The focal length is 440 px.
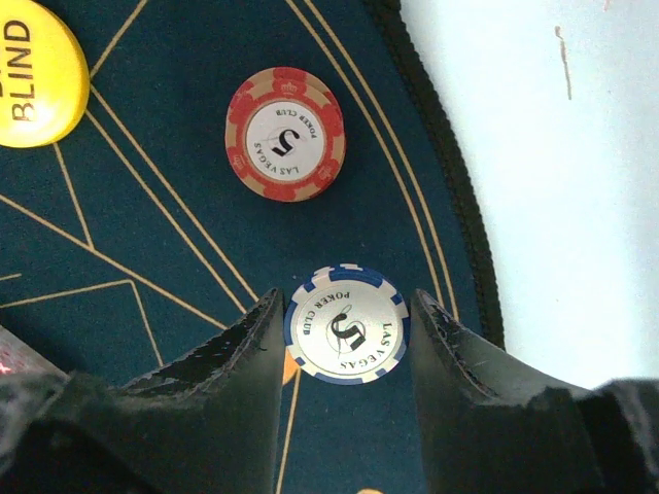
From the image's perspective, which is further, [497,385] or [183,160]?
[183,160]

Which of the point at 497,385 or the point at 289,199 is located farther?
the point at 289,199

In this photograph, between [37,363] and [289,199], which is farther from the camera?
[37,363]

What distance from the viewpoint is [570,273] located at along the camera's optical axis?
173mm

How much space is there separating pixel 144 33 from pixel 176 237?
2.84 inches

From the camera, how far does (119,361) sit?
0.19 m

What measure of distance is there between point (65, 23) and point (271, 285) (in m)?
0.12

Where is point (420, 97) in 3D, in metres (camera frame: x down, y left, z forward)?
(-0.053, -0.033, 0.156)

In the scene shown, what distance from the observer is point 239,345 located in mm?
96

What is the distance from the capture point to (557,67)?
0.508ft

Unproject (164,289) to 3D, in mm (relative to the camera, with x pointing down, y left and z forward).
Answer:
(17, 65, 178)

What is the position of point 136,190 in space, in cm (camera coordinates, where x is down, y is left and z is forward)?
(-2.1, 7.2, 16.8)

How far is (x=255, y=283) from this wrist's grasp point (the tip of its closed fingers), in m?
0.04

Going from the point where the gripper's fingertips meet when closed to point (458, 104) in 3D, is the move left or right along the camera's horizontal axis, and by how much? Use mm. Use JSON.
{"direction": "right", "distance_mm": 41}

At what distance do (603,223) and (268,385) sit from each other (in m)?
0.14

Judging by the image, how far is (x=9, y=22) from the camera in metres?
0.15

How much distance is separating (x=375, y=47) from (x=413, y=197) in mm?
54

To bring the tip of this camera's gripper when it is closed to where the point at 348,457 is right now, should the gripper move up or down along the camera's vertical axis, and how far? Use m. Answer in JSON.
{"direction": "down", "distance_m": 0.073}

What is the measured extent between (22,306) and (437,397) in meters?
0.17

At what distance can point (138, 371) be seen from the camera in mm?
187

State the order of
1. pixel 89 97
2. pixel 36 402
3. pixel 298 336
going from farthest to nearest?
pixel 89 97
pixel 298 336
pixel 36 402

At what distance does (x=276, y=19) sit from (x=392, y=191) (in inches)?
2.82

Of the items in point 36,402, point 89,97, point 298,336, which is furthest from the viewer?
point 89,97

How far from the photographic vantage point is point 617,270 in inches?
6.78

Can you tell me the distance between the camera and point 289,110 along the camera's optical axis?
0.480 feet

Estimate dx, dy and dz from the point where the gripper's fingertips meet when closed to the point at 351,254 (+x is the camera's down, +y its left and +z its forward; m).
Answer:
(-0.015, -0.002, 0.021)

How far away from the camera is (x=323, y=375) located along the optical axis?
0.14 metres
